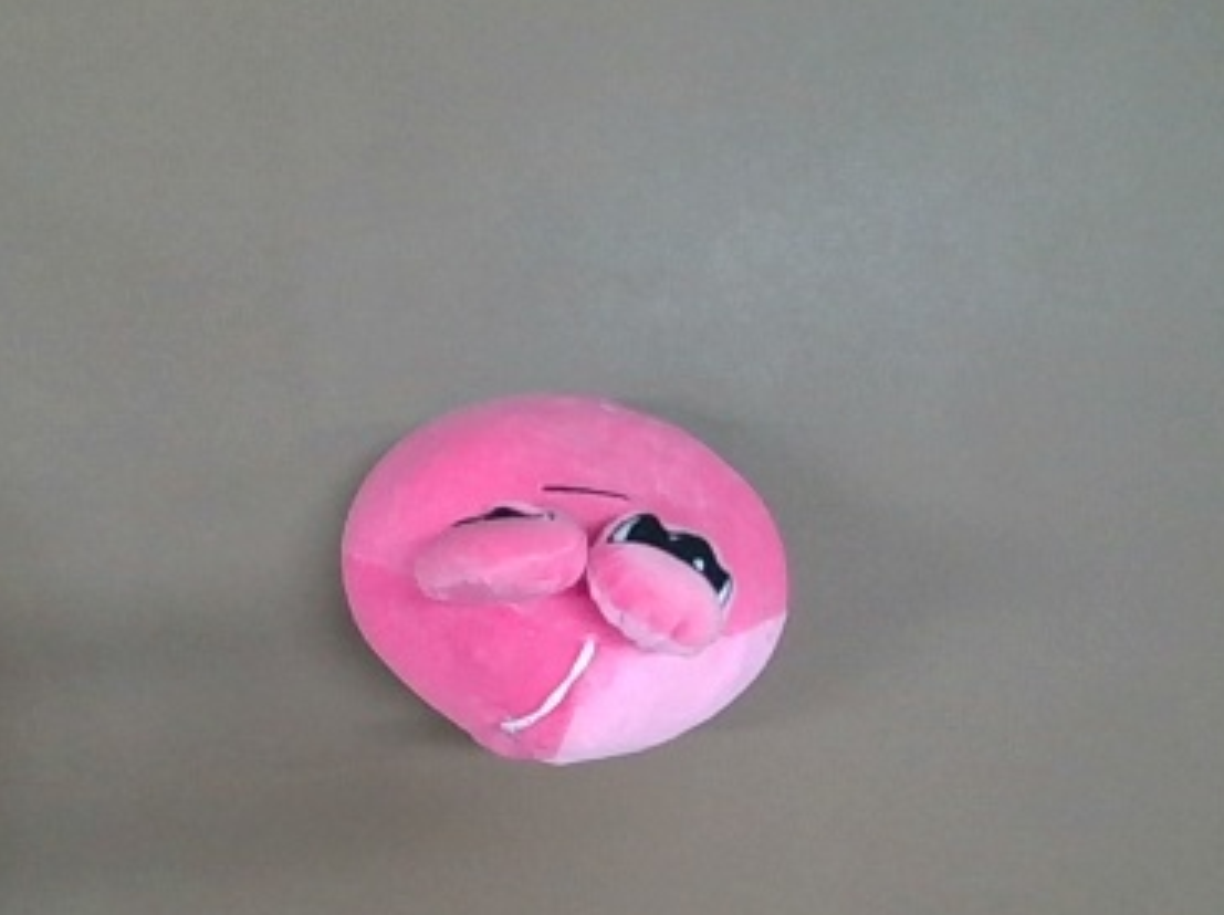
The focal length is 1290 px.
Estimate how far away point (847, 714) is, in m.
0.638
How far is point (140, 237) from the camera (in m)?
0.609
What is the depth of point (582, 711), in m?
0.503
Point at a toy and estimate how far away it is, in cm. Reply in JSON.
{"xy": [562, 568], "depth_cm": 44.6}
